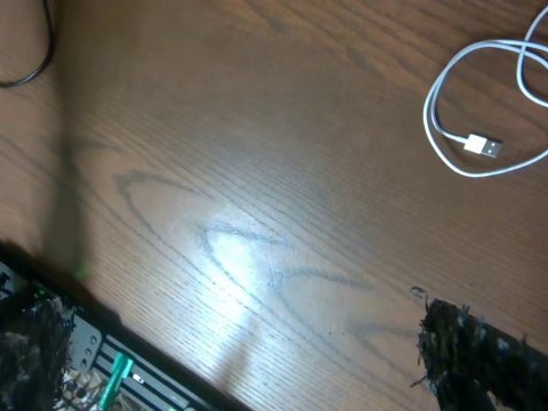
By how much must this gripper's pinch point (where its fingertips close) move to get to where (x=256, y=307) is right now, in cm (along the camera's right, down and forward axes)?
(-1.0, 7.7, 30.9)

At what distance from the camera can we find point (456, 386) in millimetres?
81

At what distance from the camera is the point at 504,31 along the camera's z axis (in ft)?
1.058

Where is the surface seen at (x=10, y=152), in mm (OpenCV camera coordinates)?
(-341, -69, 444)

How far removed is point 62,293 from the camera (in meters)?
0.443

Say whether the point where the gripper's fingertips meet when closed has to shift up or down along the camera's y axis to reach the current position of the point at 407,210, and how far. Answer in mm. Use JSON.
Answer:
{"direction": "up", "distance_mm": 30}

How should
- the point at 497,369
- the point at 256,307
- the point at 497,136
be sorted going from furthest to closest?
the point at 256,307 → the point at 497,136 → the point at 497,369

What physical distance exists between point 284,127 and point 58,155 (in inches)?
11.07

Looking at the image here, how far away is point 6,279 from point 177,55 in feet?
1.165

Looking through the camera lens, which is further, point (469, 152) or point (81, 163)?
point (81, 163)

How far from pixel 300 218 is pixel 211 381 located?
0.734 feet

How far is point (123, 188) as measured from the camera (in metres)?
0.416

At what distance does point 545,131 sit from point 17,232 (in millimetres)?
587

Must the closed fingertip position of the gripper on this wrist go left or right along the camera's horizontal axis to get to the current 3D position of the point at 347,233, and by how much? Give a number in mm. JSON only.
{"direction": "right", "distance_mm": 81}

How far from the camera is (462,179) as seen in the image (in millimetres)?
345

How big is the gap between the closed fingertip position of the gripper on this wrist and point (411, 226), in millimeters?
299

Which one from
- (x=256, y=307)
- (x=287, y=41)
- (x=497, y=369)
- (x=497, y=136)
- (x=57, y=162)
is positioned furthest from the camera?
(x=57, y=162)

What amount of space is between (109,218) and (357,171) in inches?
11.35

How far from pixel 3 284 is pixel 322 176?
16.62 inches

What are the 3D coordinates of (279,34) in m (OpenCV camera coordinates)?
(0.004, -0.165, 0.357)

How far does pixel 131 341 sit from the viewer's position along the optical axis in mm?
436

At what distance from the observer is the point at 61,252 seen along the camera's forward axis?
449 mm

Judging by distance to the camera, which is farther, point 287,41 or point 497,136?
point 287,41

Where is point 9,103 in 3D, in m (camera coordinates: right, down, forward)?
(-0.334, -0.130, 0.433)

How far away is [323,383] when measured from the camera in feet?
1.314

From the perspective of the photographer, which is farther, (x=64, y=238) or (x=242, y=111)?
(x=64, y=238)

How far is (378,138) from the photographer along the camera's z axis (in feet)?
1.161
